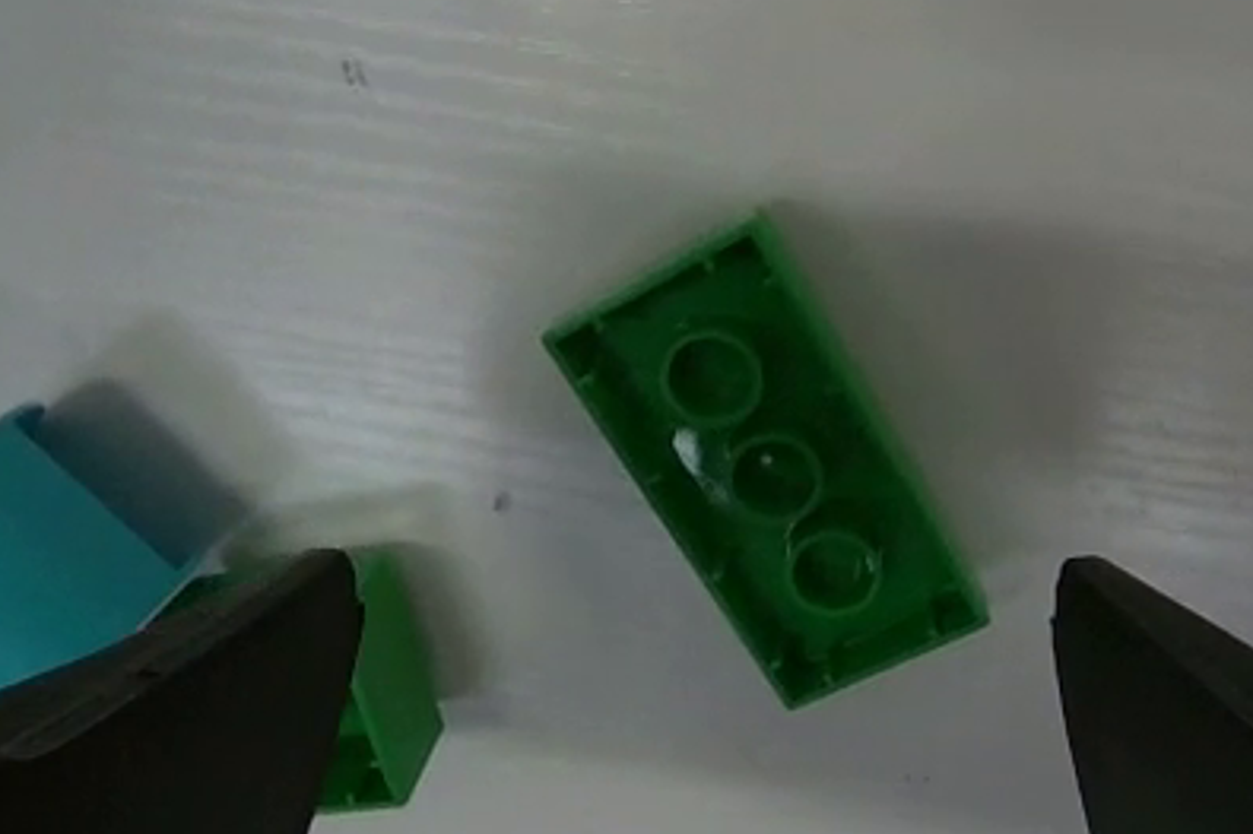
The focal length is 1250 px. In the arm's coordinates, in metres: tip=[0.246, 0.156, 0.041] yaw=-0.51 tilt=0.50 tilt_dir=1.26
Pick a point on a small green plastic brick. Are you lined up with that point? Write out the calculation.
Small green plastic brick: at (715, 375)
Where the gripper would land: (721, 514)
Offset right in the image ≈ -0.001 m
Offset up in the image ≈ 0.020 m
Image right, in the arm's axes = (cos(yaw), sin(yaw)) = (cos(-0.51), sin(-0.51)) = (0.873, -0.488)
Image up, in the arm's axes = (-sin(yaw), cos(yaw)) = (0.488, 0.873)
Move = offset right × image right + offset up × image up = -0.001 × (0.873, -0.488) + 0.020 × (0.488, 0.873) = (0.009, 0.018) m
Goal = tip + move = (0.246, 0.156) + (0.009, 0.018) = (0.255, 0.174) m
Length of the move = √(0.009² + 0.018²) = 0.02012 m
Lined up (within 0.02 m)? 0.02012 ≥ 0.02, so no
